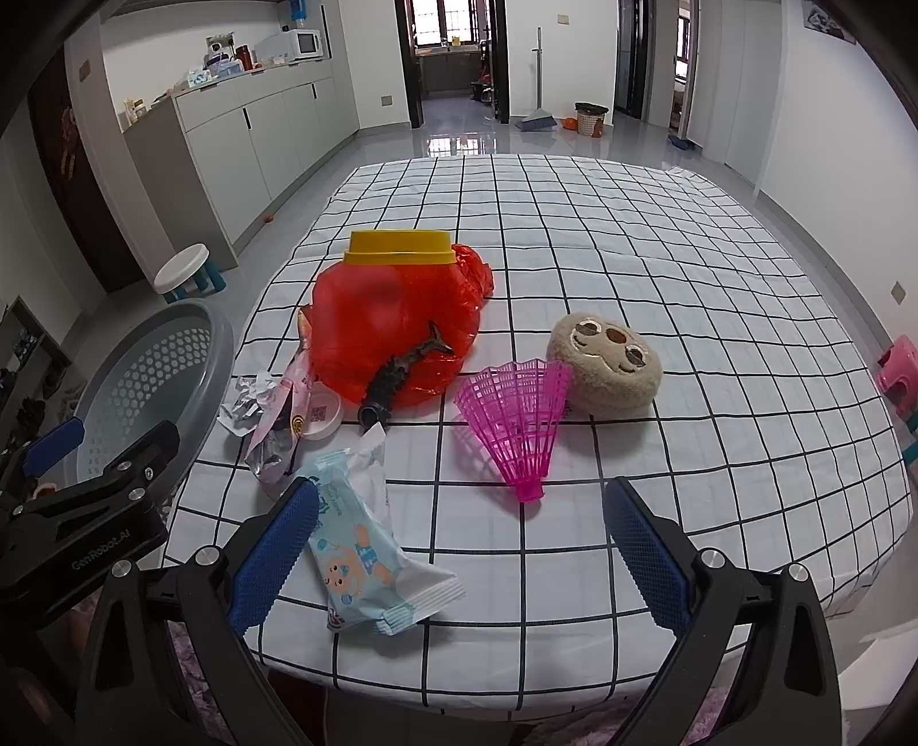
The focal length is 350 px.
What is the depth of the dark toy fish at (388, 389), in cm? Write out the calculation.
Real size ≈ 7.4 cm
Opposite edges: (358, 423), (440, 333)
Apparent size = √((440 - 358)² + (423 - 333)²) = 122 px
Distance from the camera = focal length · real size / apparent size = 350 · 7.4 / 122 = 21.2 cm
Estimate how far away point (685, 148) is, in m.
2.183
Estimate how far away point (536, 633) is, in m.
0.140
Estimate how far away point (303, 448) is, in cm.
20.9
